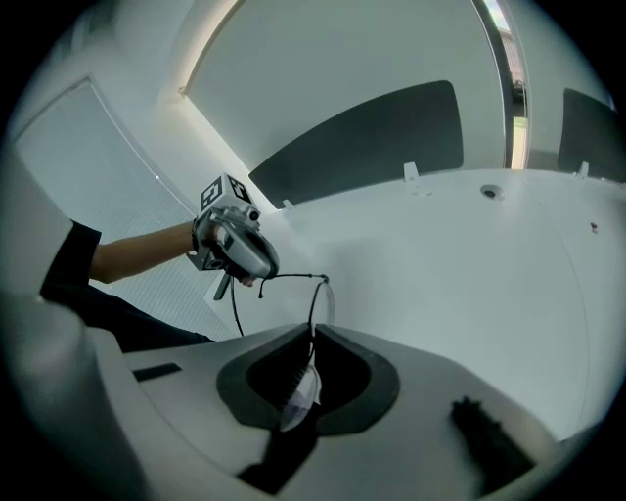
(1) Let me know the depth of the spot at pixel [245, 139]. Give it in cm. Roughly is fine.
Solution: about 63 cm
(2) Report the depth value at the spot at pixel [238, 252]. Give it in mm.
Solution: about 182 mm
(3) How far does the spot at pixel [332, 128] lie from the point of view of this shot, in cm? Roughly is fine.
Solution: about 35 cm
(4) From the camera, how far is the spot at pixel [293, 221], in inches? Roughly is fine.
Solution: about 24 in
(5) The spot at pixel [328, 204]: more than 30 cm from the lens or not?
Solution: yes
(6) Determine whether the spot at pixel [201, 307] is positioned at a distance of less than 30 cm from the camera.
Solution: no
